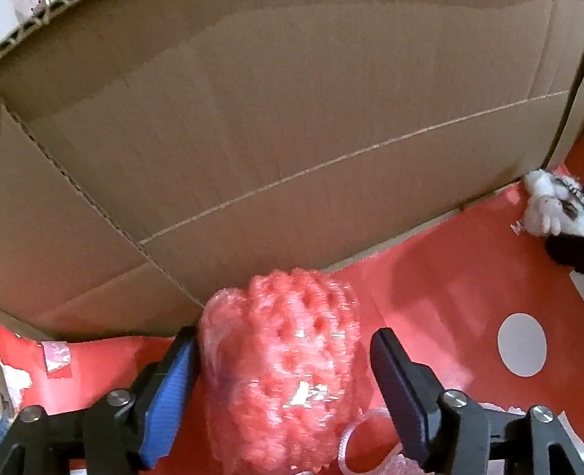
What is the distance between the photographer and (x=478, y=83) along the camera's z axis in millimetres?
88

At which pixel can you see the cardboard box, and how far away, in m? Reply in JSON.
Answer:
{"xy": [287, 126], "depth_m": 0.080}

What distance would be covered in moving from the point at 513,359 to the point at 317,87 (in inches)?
5.84

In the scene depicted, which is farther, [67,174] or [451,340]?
[451,340]

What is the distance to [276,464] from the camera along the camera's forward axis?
0.085 m

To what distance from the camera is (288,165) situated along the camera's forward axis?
3.61 inches

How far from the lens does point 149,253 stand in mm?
97

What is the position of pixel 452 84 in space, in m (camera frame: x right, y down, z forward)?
(0.051, -0.049, 0.086)

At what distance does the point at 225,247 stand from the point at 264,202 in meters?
0.023

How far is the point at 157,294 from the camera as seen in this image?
0.117 metres

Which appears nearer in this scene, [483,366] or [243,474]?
[243,474]

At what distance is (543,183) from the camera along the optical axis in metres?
0.151

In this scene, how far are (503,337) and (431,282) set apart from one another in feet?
0.160

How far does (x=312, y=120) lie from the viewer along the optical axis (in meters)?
0.081

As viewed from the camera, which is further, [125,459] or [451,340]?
[451,340]

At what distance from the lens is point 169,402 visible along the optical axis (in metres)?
0.081

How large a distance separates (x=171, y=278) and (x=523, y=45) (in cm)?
15.8

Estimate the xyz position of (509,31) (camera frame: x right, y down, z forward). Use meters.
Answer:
(0.072, -0.069, 0.072)
